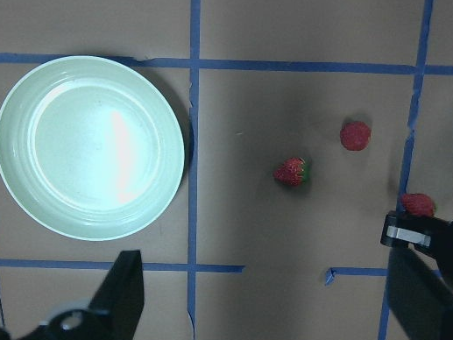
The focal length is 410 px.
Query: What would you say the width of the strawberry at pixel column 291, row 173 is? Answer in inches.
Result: 1.4 in or so.
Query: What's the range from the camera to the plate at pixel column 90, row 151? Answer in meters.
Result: Roughly 0.444 m.
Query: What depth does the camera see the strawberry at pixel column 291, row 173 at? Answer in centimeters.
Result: Looks like 42.7 cm.
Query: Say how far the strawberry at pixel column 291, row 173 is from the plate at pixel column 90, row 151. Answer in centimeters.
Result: They're about 21.6 cm apart.
